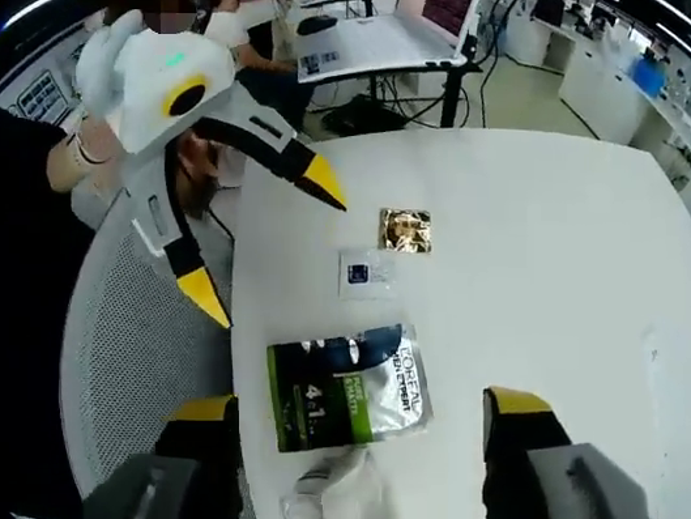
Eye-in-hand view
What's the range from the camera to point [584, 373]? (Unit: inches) Approximately 8.4 in.
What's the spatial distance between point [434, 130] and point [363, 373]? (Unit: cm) It's about 40.4 cm.
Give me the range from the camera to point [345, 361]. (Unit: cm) That's 26.2 cm.
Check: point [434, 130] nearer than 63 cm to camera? Yes
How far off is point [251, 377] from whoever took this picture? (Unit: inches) 10.4 in or so.
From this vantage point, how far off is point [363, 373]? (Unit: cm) Maybe 25.4 cm.
